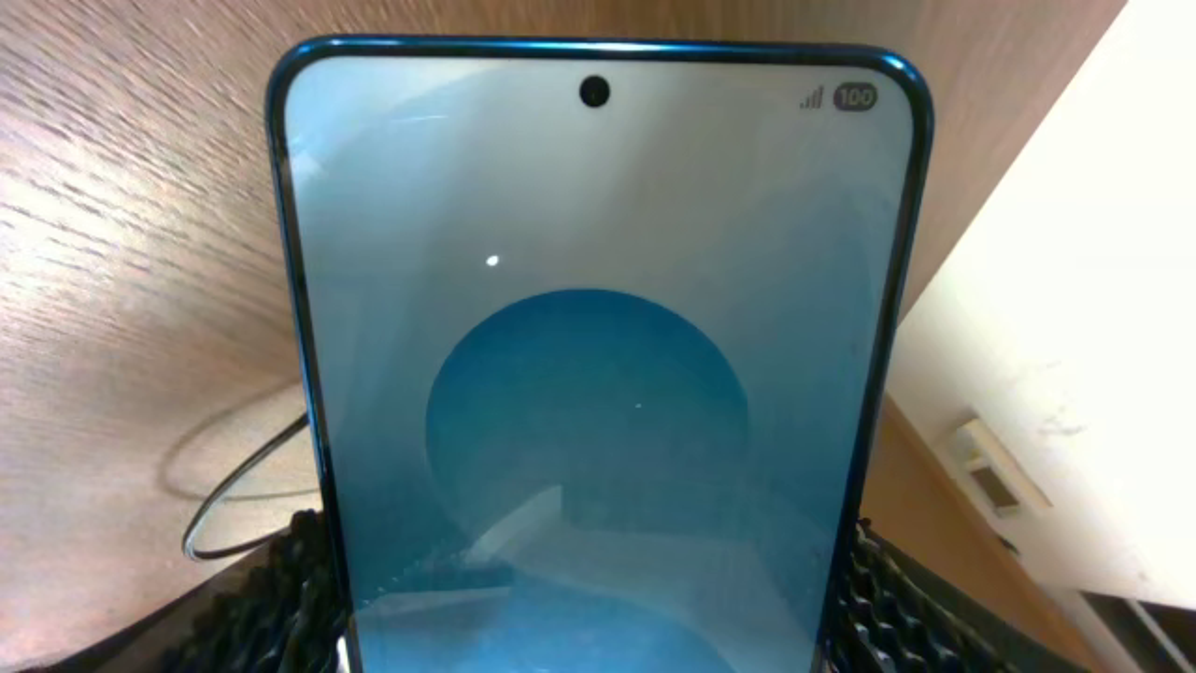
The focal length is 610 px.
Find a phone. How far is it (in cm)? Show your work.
Position in the image: (600, 217)
Edge pixels: (302, 353), (886, 357)
Span in the image = √((886 - 302)² + (357 - 353)²) = 584 px
Actual span ≈ 7.6 cm
Distance = focal length × actual span / span in the image = 610 × 7.6 / 584 = 7.9 cm
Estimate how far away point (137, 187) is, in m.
0.145
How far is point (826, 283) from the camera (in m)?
0.076
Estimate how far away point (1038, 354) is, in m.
0.542
